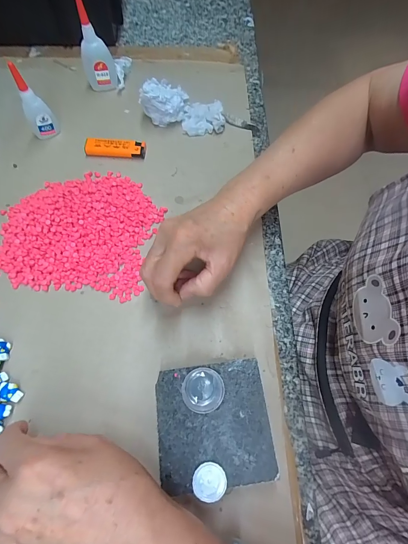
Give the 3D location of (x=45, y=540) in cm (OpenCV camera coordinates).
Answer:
(-9.0, 15.2, 15.6)

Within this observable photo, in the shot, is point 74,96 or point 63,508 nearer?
point 63,508

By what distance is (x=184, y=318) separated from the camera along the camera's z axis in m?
0.298

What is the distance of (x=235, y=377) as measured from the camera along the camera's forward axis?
25.7 cm

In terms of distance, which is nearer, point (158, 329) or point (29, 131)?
point (158, 329)

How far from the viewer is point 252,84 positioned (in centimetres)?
49.0

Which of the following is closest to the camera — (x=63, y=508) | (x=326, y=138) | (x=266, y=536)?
(x=63, y=508)

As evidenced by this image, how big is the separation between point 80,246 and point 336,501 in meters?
0.410

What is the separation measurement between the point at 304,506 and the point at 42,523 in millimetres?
208

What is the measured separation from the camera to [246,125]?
428 mm

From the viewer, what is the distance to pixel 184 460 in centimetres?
23.1

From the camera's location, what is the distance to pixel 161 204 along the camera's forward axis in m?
0.365

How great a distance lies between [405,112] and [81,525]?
0.405 metres

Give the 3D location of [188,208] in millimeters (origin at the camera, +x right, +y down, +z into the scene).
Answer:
(-20, -83, 367)

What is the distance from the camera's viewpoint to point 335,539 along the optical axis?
0.294 metres

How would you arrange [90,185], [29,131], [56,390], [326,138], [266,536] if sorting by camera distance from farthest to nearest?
[29,131]
[90,185]
[326,138]
[56,390]
[266,536]

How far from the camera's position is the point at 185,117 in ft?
1.422

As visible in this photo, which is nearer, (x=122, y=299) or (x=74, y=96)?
(x=122, y=299)

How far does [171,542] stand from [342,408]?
0.201 metres

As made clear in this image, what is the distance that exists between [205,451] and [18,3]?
27.20 inches

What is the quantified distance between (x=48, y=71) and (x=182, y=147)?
290 millimetres

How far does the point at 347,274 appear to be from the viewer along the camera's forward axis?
24.2cm

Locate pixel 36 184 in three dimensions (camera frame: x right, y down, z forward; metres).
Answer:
(-0.224, -0.117, 0.386)
